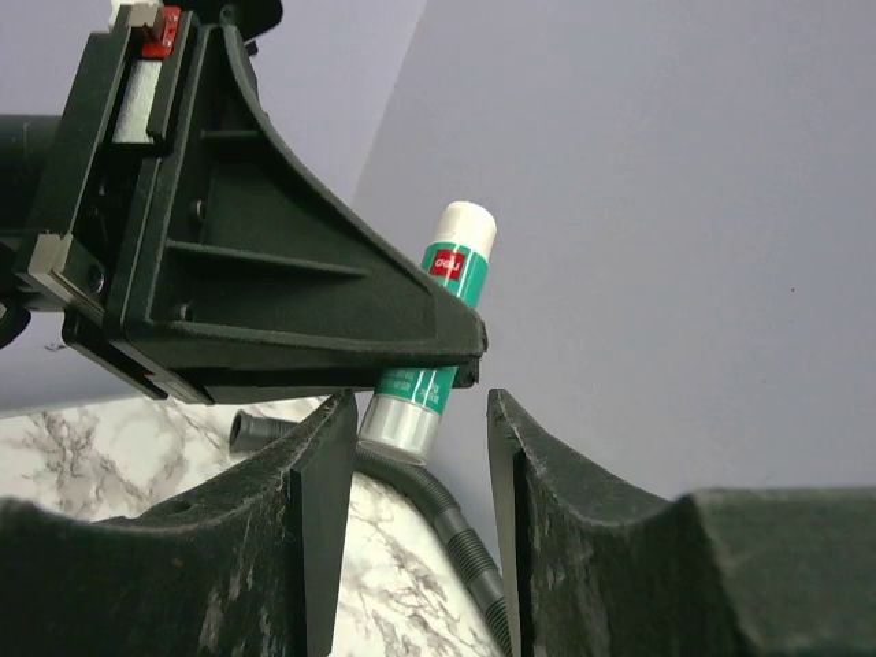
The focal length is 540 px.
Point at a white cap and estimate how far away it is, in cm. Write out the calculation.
Position in the image: (467, 225)
Edges: (441, 217), (495, 237)
Size in pixels = √((495 − 441)² + (237 − 217)²) = 58 px
True size ≈ 1.7 cm
Distance from the camera = focal length × true size / size in pixels = 540 × 1.7 / 58 = 15.8 cm
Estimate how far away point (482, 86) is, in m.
0.689
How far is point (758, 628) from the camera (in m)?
0.029
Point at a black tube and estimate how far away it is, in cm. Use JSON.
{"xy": [415, 482], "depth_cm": 75.1}
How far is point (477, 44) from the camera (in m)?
0.689
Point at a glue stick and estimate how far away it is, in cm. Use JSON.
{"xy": [405, 409], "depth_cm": 13.4}
